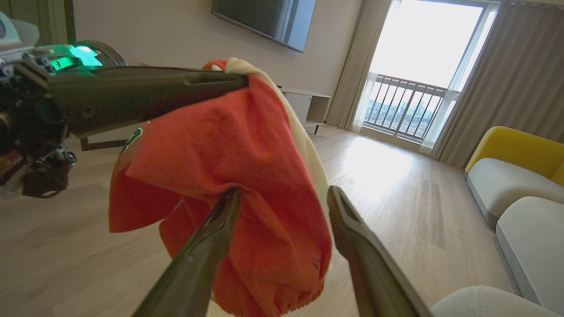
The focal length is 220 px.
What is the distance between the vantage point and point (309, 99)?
227.0cm

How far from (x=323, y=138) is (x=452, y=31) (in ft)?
7.514

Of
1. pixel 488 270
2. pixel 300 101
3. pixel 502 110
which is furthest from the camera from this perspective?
pixel 502 110

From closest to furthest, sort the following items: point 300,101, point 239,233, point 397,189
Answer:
1. point 239,233
2. point 397,189
3. point 300,101

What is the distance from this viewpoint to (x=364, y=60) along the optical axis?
3.184m

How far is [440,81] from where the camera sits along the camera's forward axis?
296.7 centimetres

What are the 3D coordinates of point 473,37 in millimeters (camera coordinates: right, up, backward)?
(2426, 1543, -2650)

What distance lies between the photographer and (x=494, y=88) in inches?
101.53

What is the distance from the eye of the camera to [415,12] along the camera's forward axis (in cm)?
294.8

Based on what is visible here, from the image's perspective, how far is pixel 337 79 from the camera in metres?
3.393

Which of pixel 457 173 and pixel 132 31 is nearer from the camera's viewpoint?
pixel 132 31

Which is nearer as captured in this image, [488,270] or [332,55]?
[488,270]

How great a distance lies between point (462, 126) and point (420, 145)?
53.8 centimetres

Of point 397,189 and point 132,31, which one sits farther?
point 397,189

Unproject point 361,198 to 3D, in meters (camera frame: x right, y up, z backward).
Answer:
(0.504, -0.249, -1.370)

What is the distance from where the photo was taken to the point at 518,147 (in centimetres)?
194.0

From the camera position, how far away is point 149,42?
1.234 metres

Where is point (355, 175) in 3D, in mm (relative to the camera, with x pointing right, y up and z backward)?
(576, -131, -1695)

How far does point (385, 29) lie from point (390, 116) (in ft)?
4.104

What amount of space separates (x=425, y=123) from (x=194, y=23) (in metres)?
3.238

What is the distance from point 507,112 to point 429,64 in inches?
43.38

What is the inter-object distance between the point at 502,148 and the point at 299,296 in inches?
112.99

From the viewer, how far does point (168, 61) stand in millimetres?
1352
